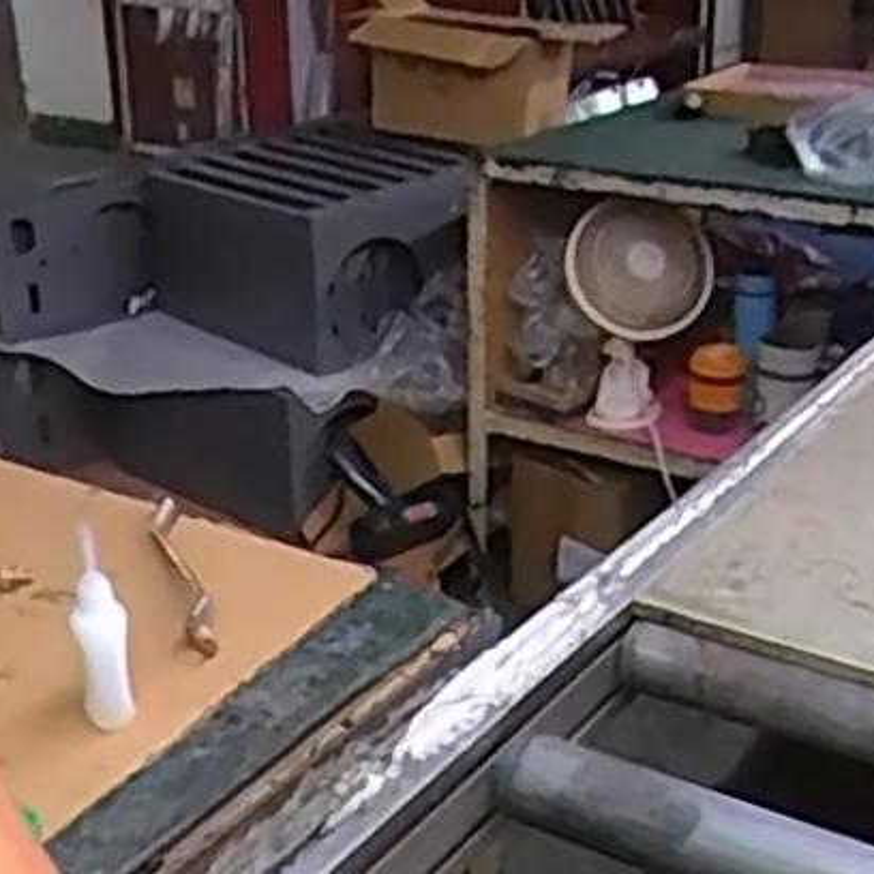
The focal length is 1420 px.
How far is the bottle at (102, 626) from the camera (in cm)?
72.0
